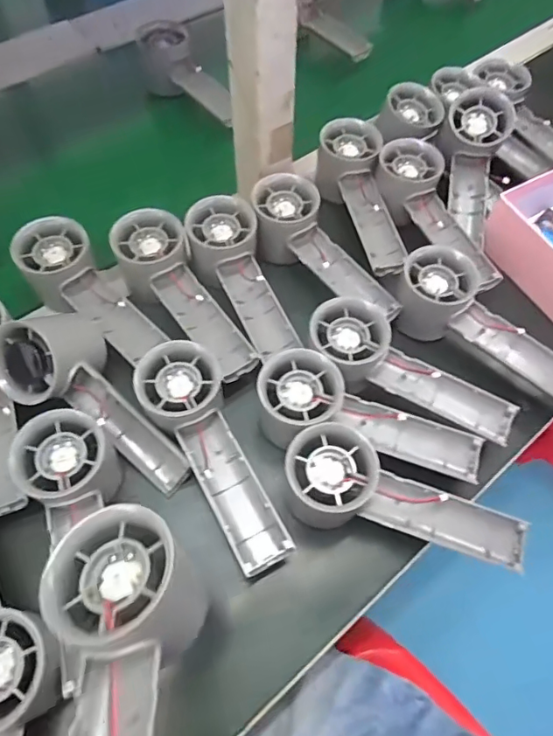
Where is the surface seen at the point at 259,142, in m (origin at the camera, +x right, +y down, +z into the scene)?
(-0.014, -0.190, 0.424)

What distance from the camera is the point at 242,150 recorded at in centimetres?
44.5

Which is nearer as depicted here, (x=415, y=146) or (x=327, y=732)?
(x=327, y=732)

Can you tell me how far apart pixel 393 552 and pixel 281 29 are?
0.38m

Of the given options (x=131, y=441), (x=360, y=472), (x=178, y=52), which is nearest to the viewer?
(x=360, y=472)

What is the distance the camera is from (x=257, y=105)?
0.40 meters

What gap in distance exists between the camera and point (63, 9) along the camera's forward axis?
28.75 inches

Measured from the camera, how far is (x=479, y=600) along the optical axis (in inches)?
34.80

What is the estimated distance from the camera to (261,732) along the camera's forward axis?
15.80 inches

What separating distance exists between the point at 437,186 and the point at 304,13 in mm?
340

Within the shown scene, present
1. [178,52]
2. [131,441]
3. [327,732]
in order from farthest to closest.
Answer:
[178,52] > [327,732] > [131,441]

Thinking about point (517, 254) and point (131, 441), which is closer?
point (131, 441)

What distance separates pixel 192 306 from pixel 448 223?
9.36 inches

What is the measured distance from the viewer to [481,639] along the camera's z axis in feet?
2.84

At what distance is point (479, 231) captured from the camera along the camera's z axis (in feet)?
1.50

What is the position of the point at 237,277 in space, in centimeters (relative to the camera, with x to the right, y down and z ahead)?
(-3.2, -7.4, 41.3)

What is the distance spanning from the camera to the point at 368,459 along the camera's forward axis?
325 millimetres

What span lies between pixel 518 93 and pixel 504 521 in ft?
1.44

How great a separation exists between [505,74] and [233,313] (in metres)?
0.39

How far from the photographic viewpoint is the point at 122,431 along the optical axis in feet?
1.18

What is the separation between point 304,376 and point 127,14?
21.85 inches

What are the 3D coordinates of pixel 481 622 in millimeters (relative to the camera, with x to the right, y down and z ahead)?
(355, 441, 874)

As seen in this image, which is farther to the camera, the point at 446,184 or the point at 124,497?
the point at 446,184
